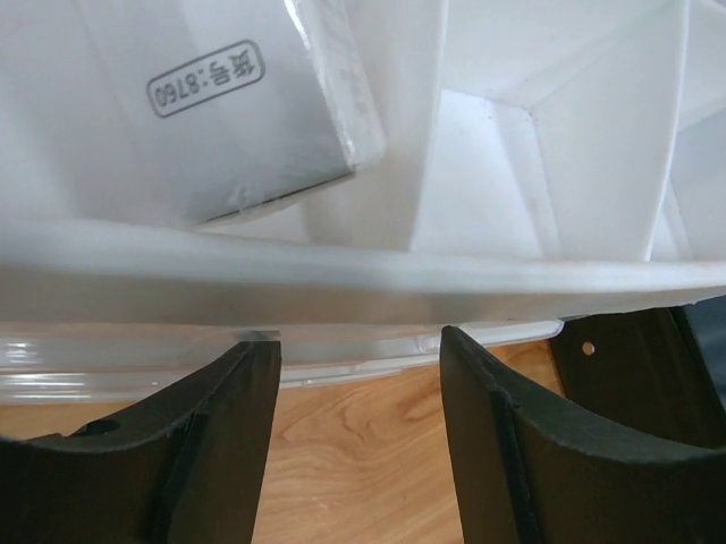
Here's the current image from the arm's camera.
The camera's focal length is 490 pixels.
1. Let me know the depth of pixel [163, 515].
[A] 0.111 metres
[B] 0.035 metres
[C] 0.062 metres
C
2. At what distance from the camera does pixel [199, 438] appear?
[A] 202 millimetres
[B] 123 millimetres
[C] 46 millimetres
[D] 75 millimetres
D
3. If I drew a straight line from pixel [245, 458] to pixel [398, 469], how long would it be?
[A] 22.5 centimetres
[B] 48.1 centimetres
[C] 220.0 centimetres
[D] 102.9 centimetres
A
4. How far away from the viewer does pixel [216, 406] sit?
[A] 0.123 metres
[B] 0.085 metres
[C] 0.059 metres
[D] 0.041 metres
B
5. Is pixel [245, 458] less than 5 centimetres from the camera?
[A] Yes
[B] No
B
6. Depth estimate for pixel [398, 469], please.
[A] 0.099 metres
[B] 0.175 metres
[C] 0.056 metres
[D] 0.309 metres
D
